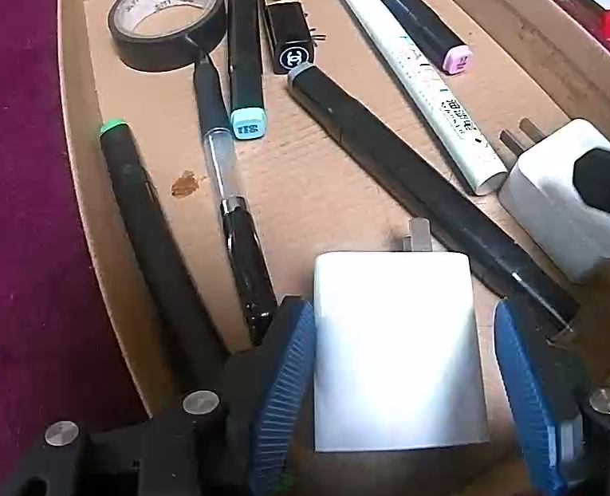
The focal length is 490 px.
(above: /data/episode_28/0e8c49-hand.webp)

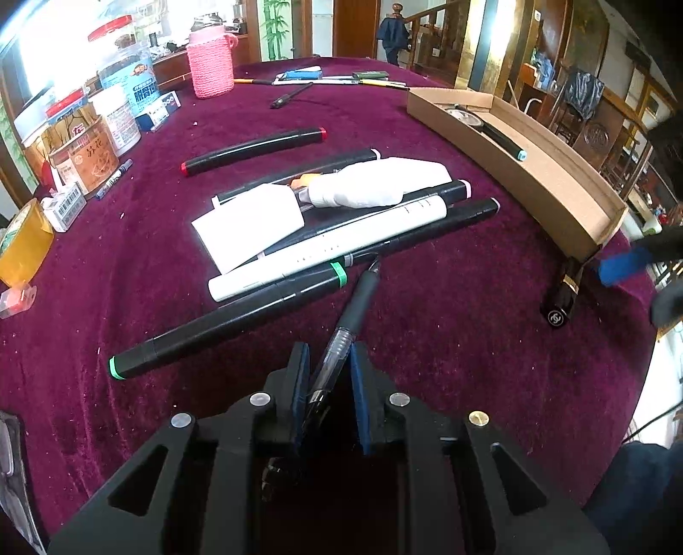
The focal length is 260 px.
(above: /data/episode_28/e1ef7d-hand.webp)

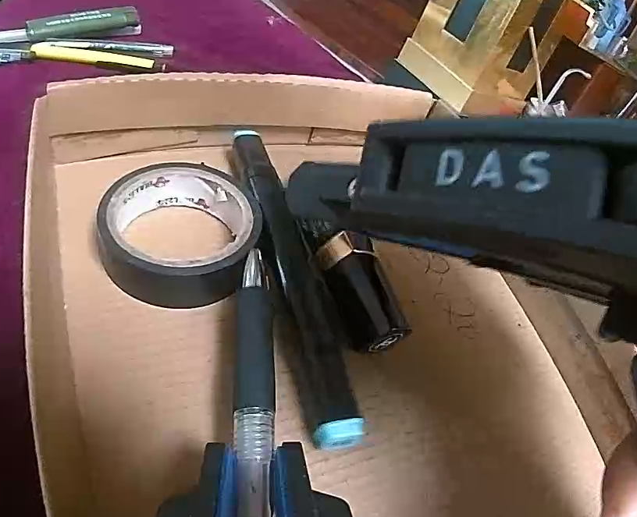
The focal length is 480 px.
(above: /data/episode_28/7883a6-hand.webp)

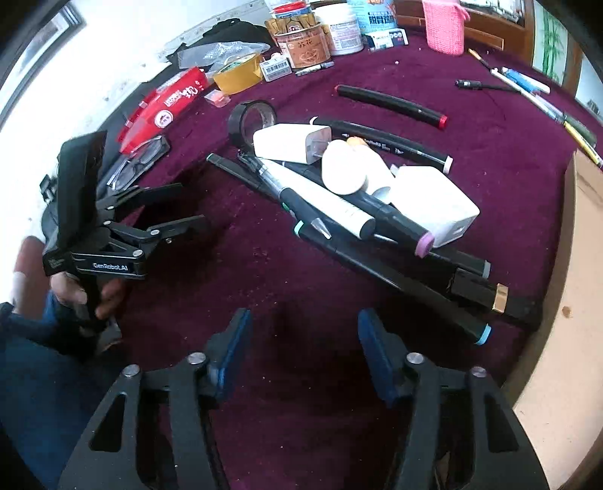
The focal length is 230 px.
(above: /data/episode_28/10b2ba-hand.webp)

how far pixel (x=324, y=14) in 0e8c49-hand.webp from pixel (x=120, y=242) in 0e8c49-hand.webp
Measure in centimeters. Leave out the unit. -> 15.1
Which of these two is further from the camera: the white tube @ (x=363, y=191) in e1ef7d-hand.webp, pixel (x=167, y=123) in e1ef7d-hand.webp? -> pixel (x=167, y=123) in e1ef7d-hand.webp
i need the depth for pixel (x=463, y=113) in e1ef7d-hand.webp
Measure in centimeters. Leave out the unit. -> 27.7
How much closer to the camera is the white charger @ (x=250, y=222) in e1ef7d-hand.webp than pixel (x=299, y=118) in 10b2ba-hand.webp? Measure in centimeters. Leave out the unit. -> 11.0
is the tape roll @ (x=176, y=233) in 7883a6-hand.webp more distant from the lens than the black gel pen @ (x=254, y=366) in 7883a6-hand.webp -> Yes
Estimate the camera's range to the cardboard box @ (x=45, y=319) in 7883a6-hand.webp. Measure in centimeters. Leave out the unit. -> 11.5
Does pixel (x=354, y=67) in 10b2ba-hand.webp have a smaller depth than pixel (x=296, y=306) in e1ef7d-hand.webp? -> No
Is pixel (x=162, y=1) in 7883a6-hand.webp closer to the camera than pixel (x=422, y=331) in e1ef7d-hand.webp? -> No
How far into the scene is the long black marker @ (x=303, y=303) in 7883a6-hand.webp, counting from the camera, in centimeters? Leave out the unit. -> 15.6
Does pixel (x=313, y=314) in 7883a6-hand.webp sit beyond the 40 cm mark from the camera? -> No
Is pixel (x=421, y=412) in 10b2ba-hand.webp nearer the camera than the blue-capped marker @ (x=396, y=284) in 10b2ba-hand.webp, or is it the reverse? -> pixel (x=421, y=412) in 10b2ba-hand.webp
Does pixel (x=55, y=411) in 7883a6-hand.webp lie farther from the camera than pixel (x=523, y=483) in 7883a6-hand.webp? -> No
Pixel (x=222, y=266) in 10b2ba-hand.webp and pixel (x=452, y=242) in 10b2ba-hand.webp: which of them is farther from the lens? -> pixel (x=222, y=266) in 10b2ba-hand.webp
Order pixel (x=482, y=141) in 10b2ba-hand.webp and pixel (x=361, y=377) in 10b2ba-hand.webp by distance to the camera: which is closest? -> pixel (x=361, y=377) in 10b2ba-hand.webp
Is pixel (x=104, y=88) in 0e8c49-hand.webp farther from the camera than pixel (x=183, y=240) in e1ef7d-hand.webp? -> Yes
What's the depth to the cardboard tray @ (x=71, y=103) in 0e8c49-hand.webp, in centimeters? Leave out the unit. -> 16.3
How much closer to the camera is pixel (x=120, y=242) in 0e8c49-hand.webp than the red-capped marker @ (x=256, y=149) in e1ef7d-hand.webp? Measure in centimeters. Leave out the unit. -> 6.9
